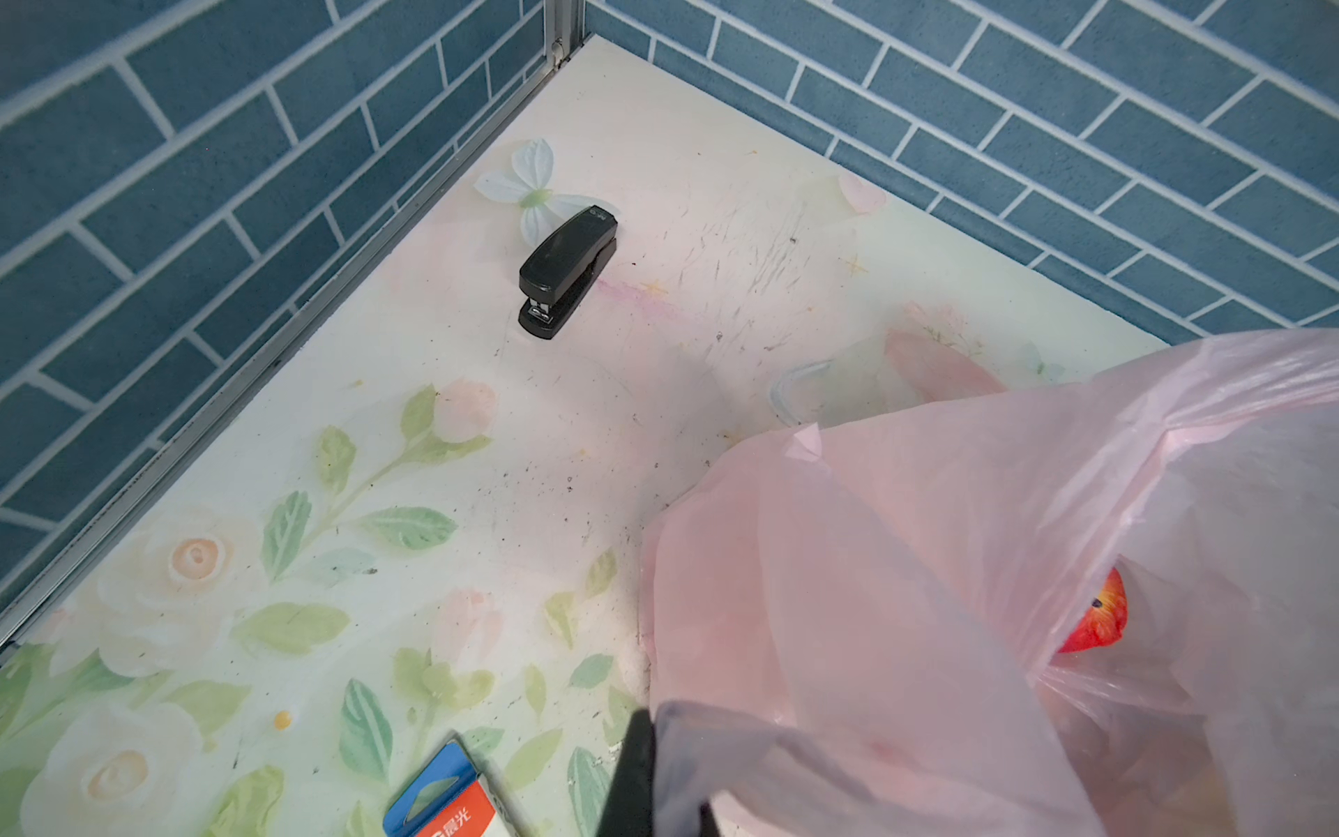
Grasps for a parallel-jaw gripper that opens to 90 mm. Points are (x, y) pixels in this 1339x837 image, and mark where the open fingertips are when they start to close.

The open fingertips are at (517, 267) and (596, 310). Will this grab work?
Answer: Yes

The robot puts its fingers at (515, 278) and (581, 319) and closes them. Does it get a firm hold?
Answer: Yes

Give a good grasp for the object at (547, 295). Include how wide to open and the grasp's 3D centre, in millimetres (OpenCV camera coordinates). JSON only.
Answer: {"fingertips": [[530, 242], [621, 285]], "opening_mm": 77, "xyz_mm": [-60, -141, 366]}

